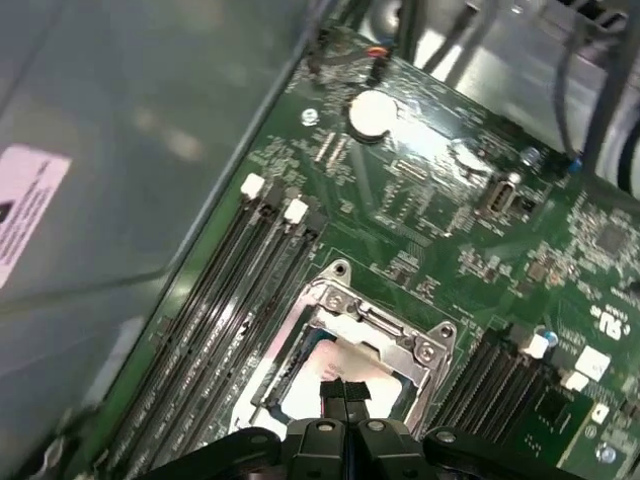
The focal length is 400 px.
Is the point at (298, 132) more than 35 cm from where the picture was taken? Reply YES or NO.
NO.
Can you tell how far the point at (531, 132) is from the camera in cm? Digits only.
19.6
Camera distance of the point at (133, 387) in cm? Digits only.
18.4
If I'm looking through this camera, how far away is the point at (345, 223) in cm? Digits only.
18.3
How far away from the viewer does the point at (485, 354) sit in cm? Digits only.
17.9
